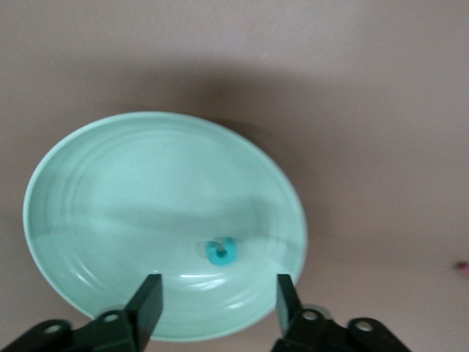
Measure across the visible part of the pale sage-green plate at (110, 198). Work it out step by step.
Real size ≈ 19.5 cm
Opposite edges: (31, 178), (300, 271)
Apparent size = √((300 − 31)² + (271 − 178)²) = 285 px
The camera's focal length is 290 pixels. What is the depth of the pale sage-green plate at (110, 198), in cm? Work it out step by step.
Depth = focal length × real size / apparent size = 290 × 19.5 / 285 = 19.8 cm
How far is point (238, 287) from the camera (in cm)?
24.5
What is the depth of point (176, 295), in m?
0.25
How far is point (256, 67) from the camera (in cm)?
18.2
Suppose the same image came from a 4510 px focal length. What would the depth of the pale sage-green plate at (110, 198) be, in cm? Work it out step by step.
Depth = focal length × real size / apparent size = 4510 × 19.5 / 285 = 308.6 cm
